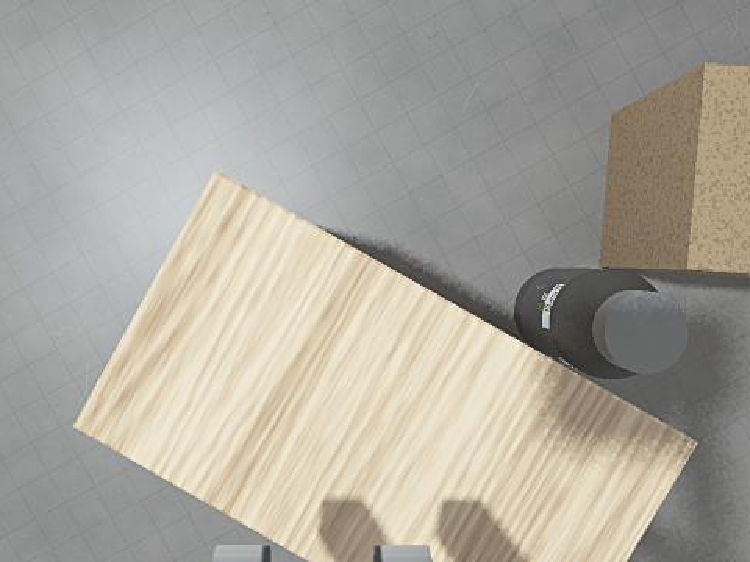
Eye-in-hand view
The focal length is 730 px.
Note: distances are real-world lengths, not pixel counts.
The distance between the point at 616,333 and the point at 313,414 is 14 cm.
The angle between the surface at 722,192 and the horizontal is 0°.
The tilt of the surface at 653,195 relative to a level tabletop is 90°.
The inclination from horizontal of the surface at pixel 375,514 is 0°.
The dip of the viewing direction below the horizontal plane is 87°.
